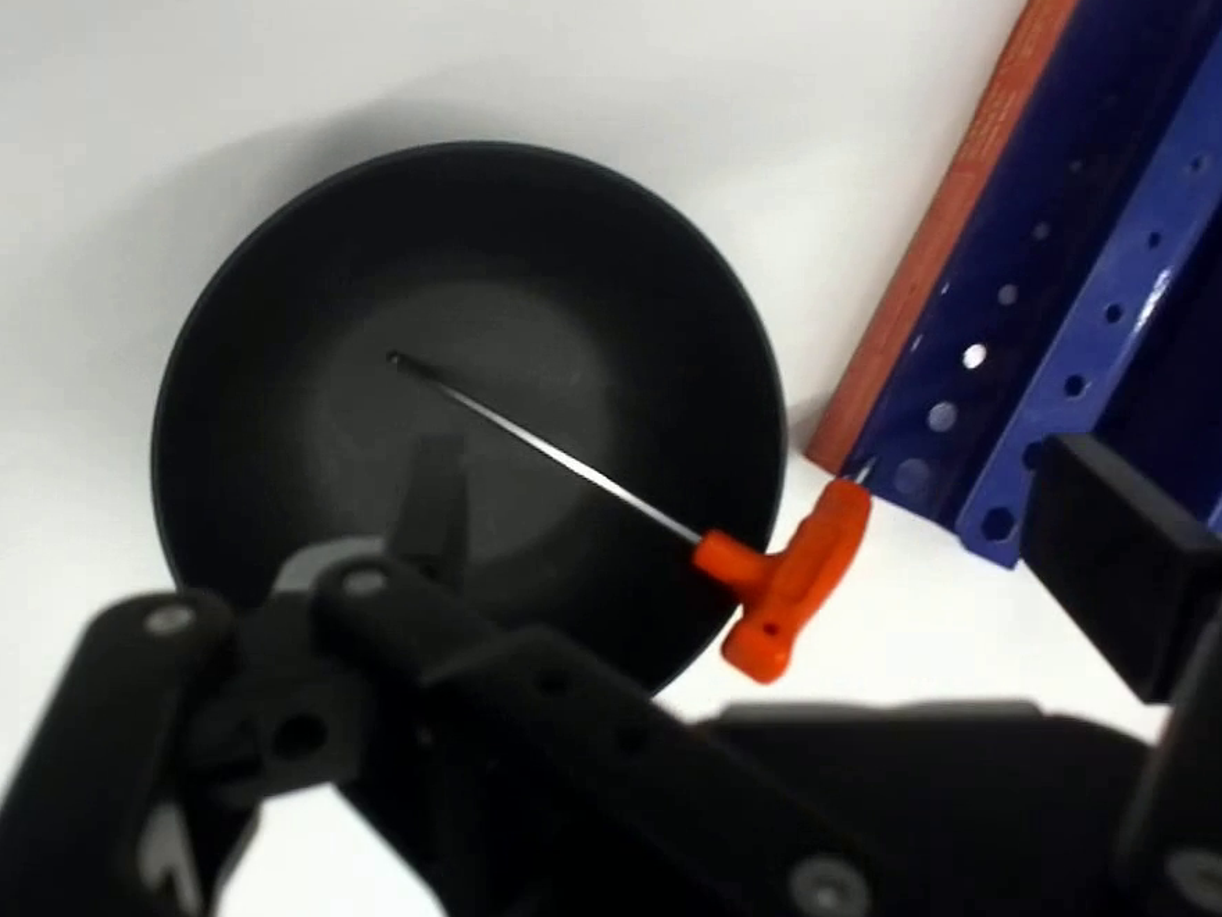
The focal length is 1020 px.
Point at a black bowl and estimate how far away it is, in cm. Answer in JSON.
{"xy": [465, 228], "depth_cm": 33.7}
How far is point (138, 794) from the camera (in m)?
0.080
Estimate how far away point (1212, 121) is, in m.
0.318
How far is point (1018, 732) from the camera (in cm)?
9.0
